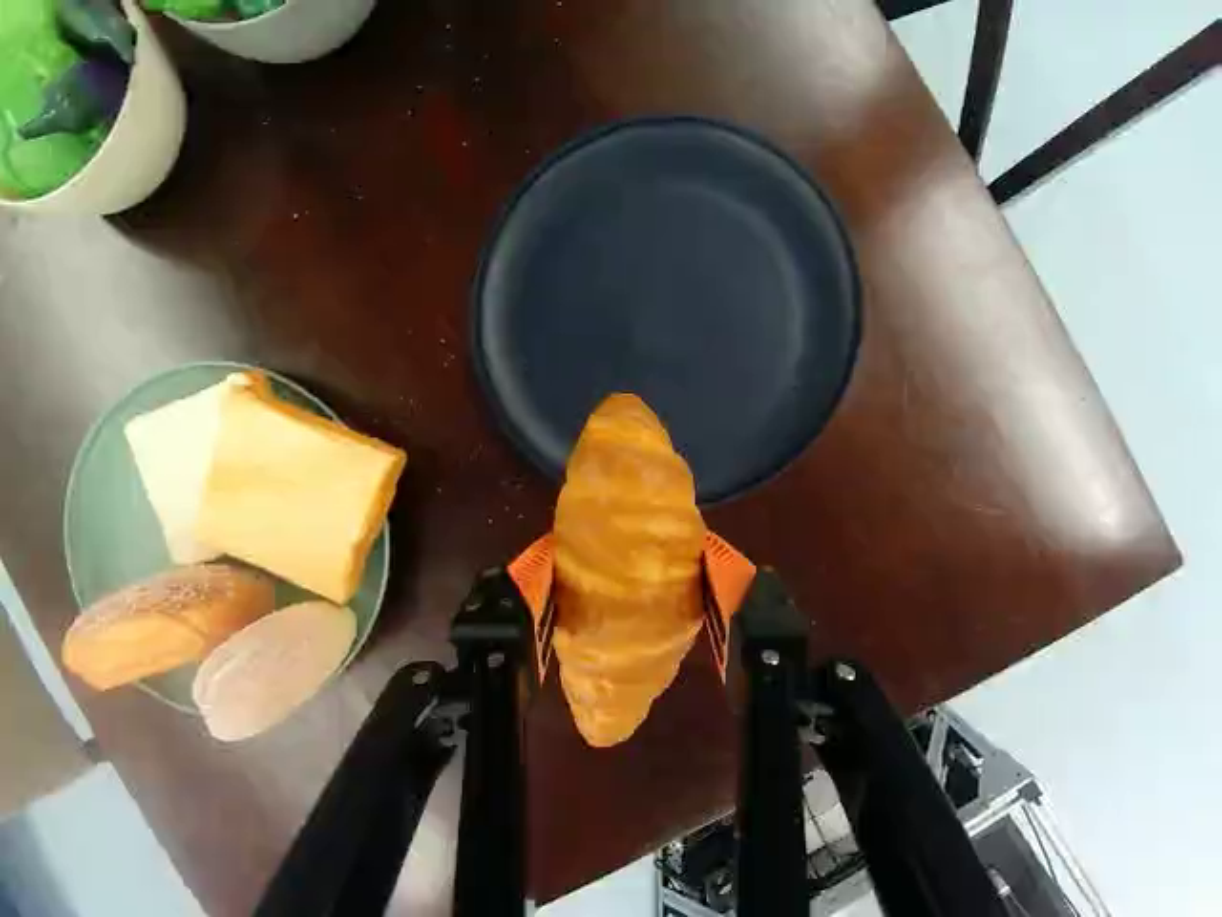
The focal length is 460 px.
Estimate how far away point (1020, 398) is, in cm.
30.8
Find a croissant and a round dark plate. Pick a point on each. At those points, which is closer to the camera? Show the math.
Croissant: at (631, 526), depth ≈ 16.3 cm
Round dark plate: at (669, 262), depth ≈ 31.2 cm
Depths: 16.3 < 31.2
Closer: croissant
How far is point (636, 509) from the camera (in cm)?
16.4
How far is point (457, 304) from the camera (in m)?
0.327
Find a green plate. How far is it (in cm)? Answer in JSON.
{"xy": [117, 549], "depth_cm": 33.6}
